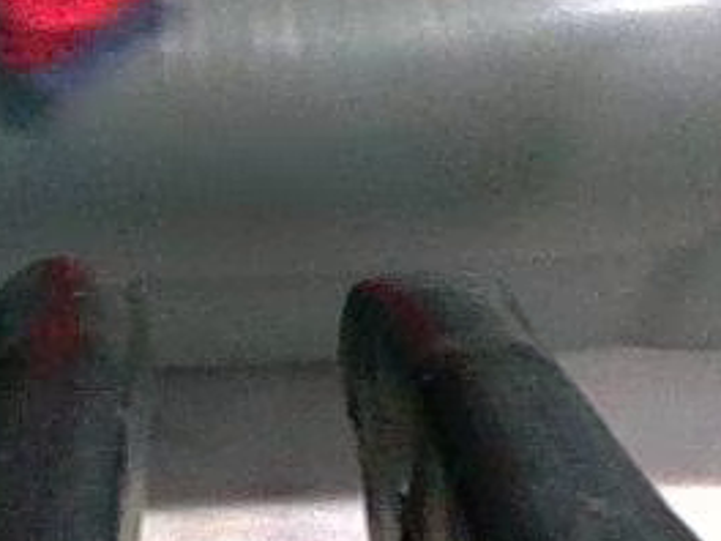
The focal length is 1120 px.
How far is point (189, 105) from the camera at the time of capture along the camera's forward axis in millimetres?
510

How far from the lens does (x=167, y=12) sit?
51.1 cm

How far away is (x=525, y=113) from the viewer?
552mm

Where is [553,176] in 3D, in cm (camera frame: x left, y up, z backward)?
(-9.5, 4.8, -58.5)

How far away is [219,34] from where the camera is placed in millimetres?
513

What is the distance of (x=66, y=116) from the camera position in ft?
1.643

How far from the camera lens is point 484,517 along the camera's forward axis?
6.6 cm

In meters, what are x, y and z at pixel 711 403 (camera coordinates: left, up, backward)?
(-0.256, -0.098, -0.883)

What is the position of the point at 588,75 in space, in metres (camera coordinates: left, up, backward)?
(-0.106, 0.093, -0.551)

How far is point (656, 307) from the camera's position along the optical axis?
80.6 cm

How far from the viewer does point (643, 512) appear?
0.066m

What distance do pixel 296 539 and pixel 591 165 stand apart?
32.7 centimetres

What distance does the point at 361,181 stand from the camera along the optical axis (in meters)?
0.553
